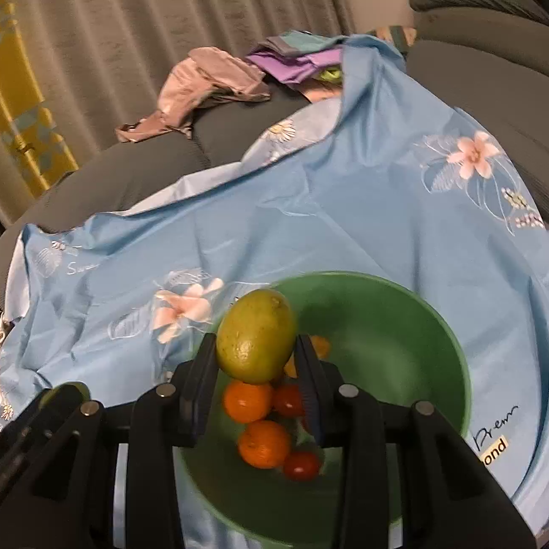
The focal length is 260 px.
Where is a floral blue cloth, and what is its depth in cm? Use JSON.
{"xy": [402, 191], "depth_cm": 38.5}
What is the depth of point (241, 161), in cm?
47.5
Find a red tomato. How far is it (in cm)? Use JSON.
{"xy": [301, 466], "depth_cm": 15.4}
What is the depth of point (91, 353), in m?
0.306
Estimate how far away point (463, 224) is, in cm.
29.9
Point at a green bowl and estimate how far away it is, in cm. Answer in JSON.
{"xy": [392, 346], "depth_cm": 19.4}
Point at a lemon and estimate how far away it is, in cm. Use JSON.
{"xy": [256, 332], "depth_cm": 10.2}
